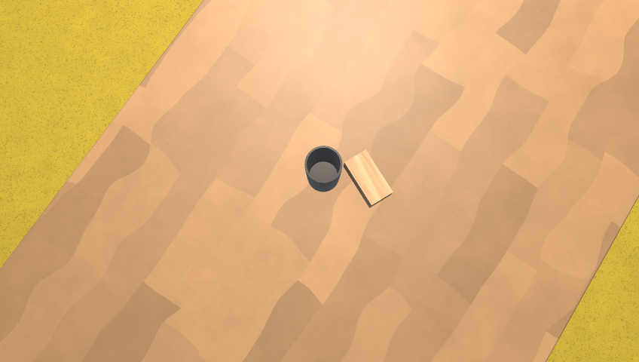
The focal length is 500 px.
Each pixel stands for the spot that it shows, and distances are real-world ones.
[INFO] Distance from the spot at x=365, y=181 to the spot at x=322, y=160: 0.065 metres
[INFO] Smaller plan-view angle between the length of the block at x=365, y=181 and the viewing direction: 30°
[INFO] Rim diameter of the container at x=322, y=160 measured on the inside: 0.040 metres
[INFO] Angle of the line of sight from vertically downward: 10°
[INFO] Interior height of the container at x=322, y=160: 0.076 metres
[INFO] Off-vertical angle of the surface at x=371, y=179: 90°
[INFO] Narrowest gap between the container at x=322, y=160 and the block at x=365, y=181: 0.008 metres
